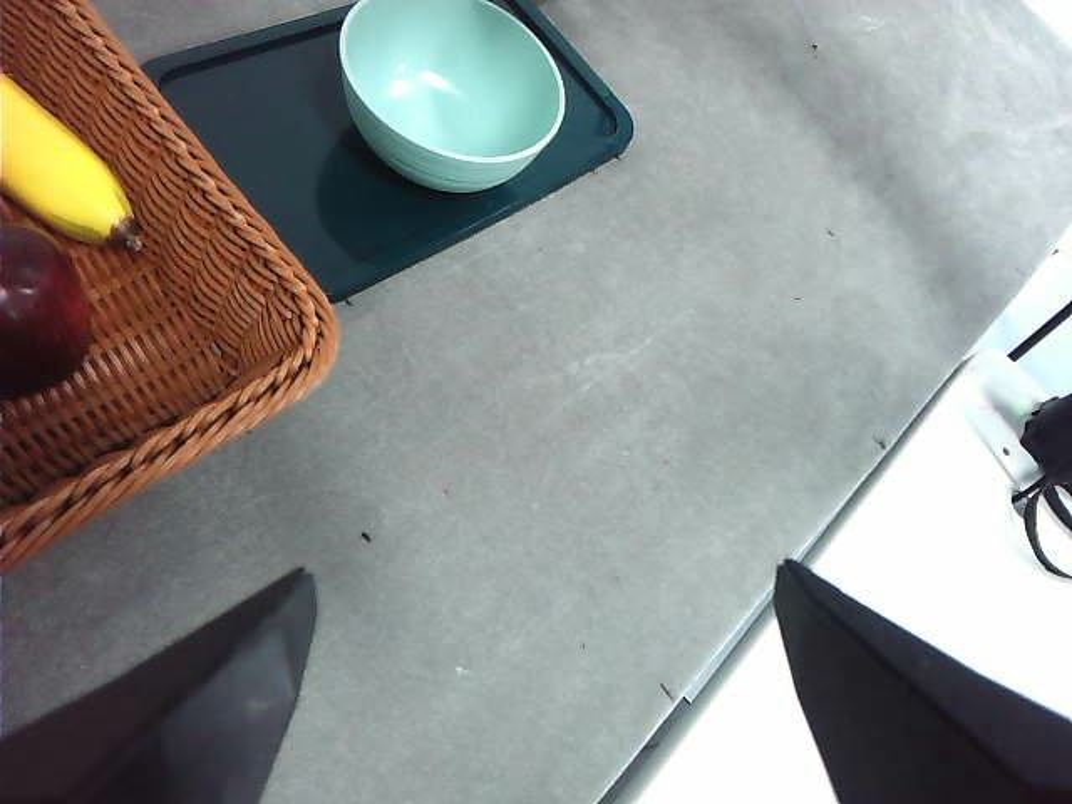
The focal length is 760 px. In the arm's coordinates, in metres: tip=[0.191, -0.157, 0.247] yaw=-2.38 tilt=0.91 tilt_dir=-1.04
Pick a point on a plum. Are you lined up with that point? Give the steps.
Plum: at (37, 312)
Spot straight below the gripper: (393, 741)
Offset right in the image ≈ -0.148 m
Offset up in the image ≈ 0.129 m
Image right, in the arm's axes = (cos(yaw), sin(yaw)) = (cos(-2.38), sin(-2.38)) = (-0.724, -0.690)
Image up, in the arm's axes = (-sin(yaw), cos(yaw)) = (0.690, -0.724)
Move = offset right × image right + offset up × image up = -0.148 × (-0.724, -0.690) + 0.129 × (0.690, -0.724) = (0.196, 0.009) m
Goal = tip + move = (0.191, -0.157) + (0.196, 0.009) = (0.387, -0.148) m
Distance to move = √(0.196² + 0.009²) = 0.196 m
Lined up (within 0.02 m)? 0.196 ≥ 0.02, so no
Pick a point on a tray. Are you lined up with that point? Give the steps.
Tray: at (287, 136)
Spot straight below the gripper: (393, 741)
Offset right in the image ≈ -0.089 m
Offset up in the image ≈ 0.298 m
Image right, in the arm's axes = (cos(yaw), sin(yaw)) = (cos(-2.38), sin(-2.38)) = (-0.724, -0.690)
Image up, in the arm's axes = (-sin(yaw), cos(yaw)) = (0.690, -0.724)
Move = offset right × image right + offset up × image up = -0.089 × (-0.724, -0.690) + 0.298 × (0.690, -0.724) = (0.270, -0.154) m
Goal = tip + move = (0.191, -0.157) + (0.270, -0.154) = (0.461, -0.311) m
Distance to move = √(0.270² + (-0.154)²) = 0.311 m
Lined up (within 0.02 m)? 0.311 ≥ 0.02, so no
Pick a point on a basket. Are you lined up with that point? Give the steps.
Basket: at (186, 335)
Spot straight below the gripper: (393, 741)
Offset right in the image ≈ -0.112 m
Offset up in the image ≈ 0.162 m
Image right, in the arm's axes = (cos(yaw), sin(yaw)) = (cos(-2.38), sin(-2.38)) = (-0.724, -0.690)
Image up, in the arm's axes = (-sin(yaw), cos(yaw)) = (0.690, -0.724)
Move = offset right × image right + offset up × image up = -0.112 × (-0.724, -0.690) + 0.162 × (0.690, -0.724) = (0.193, -0.040) m
Goal = tip + move = (0.191, -0.157) + (0.193, -0.040) = (0.384, -0.197) m
Distance to move = √(0.193² + (-0.040)²) = 0.197 m
Lined up (within 0.02 m)? 0.197 ≥ 0.02, so no
